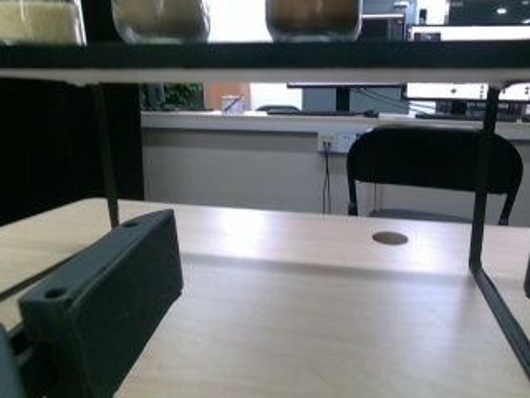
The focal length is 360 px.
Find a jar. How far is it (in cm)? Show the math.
Pixel: (300, 20)
Opposite edges: (267, 20), (360, 20)
Size in the image = 360 - 267 = 93 px
Physical size ~ 5.5 cm
Distance from the camera = focal length * physical size / size in the image = 360 * 5.5 / 93 = 21.3 cm
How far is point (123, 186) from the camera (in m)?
1.44
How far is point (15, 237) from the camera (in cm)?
47.9
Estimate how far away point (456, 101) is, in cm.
173.4
